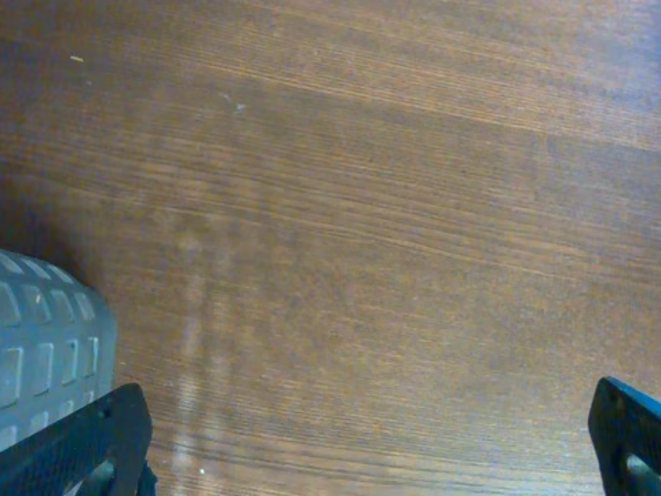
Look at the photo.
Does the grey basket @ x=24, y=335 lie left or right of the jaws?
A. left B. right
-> A. left
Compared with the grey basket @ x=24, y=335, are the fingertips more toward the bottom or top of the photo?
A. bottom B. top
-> A. bottom
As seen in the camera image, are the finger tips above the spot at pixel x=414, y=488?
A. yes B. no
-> A. yes
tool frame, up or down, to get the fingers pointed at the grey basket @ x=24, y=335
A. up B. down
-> B. down
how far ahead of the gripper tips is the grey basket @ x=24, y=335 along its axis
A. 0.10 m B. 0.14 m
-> A. 0.10 m
